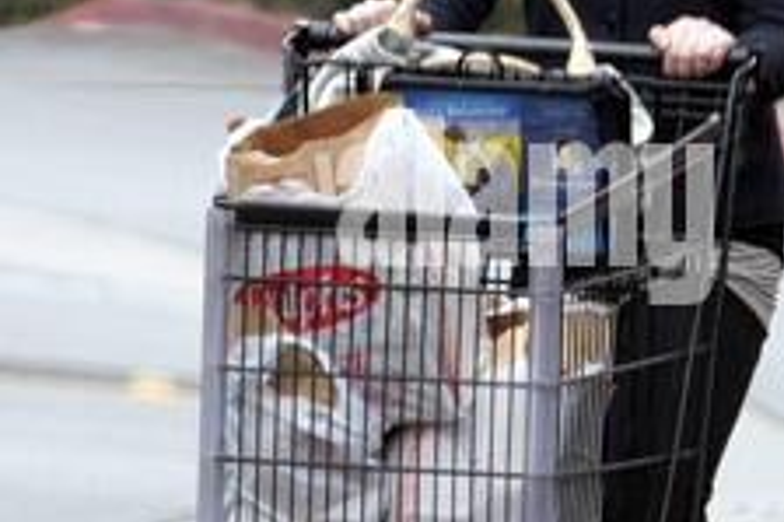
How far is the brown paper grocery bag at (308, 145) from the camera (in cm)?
1287.3
